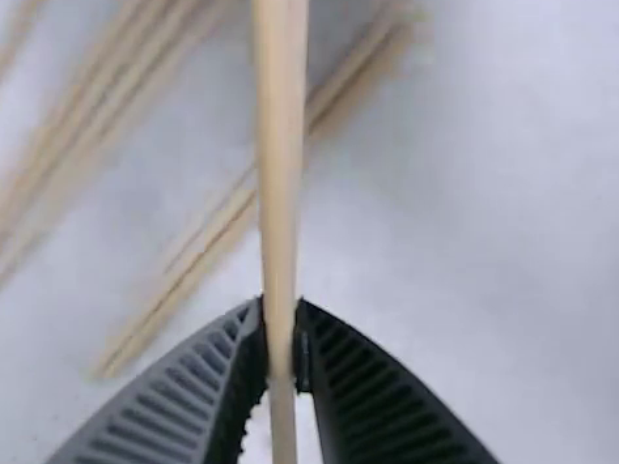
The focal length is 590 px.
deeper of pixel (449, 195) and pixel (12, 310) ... pixel (12, 310)
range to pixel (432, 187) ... 218 millimetres
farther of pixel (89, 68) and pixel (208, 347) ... pixel (89, 68)
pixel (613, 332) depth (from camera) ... 226 millimetres
